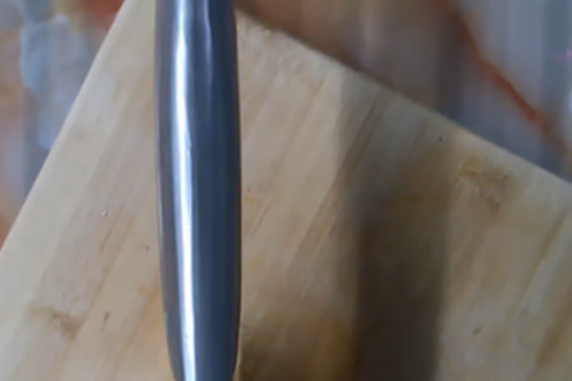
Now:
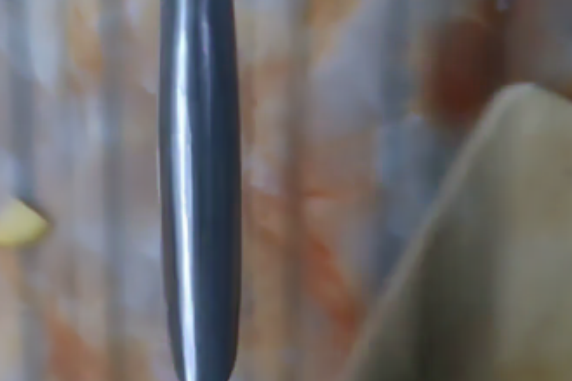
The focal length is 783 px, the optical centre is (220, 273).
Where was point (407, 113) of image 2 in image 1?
[52, 14]
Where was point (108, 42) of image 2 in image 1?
out of view
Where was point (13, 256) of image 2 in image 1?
out of view
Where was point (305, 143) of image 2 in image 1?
out of view
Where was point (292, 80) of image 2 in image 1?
out of view
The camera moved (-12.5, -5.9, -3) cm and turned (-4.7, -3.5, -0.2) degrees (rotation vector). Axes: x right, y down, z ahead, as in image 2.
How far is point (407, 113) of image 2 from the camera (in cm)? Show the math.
Same point in image 1: (52, 14)
Lens distortion: small
Corrected for the turn = (52, 14) rotated by (4.7, 3.5, 0.2) degrees = (98, -57)
Parallax in x = 98 - 407 = -309 px
Pixels from centre = 98 - 220 = -122 px
Depth = (focal length * move right - pixels from centre * move ahead) / parallax = (783 * (-12.5) - (-122) * (-3)) / (-309) = (-9787.5 - 366) / (-309) = -10153.5 / (-309) = 32.9 cm
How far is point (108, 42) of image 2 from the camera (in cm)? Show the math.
Same point in image 1: out of view, so can't triangulate
Depth by eye ~ 33.5 cm
